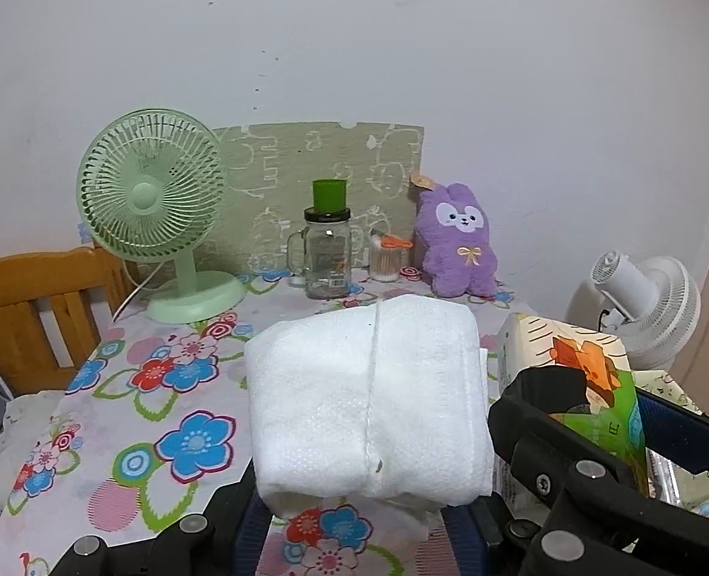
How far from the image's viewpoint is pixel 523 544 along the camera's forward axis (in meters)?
0.06

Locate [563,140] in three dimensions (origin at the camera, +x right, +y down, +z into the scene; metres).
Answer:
(0.448, -0.345, 0.687)

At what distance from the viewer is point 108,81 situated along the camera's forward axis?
51.5 centimetres

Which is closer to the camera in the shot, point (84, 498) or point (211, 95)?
point (84, 498)

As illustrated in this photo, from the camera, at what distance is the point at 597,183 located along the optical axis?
28.90 inches

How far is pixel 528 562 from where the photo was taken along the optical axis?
1.57 inches

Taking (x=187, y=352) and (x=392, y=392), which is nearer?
(x=392, y=392)

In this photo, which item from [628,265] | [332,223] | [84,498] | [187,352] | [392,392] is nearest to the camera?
[392,392]

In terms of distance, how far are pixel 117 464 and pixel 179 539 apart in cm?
31.5

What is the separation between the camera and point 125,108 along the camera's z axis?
0.55 metres

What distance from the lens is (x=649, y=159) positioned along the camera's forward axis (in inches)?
28.09

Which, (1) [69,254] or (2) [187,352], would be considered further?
(1) [69,254]

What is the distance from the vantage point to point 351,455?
82mm

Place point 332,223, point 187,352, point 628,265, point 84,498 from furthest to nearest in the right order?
point 628,265 → point 332,223 → point 187,352 → point 84,498

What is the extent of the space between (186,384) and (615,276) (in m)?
0.80

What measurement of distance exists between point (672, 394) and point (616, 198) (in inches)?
27.29

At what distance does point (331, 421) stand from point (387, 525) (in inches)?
8.60

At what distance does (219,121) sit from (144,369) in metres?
0.44

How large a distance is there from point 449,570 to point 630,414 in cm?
19.6

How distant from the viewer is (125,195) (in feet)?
1.32

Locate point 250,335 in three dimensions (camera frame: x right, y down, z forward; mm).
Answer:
(-145, 63, 503)

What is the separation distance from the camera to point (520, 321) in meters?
0.12

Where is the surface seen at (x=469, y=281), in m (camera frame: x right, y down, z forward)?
(0.196, -0.015, 0.620)
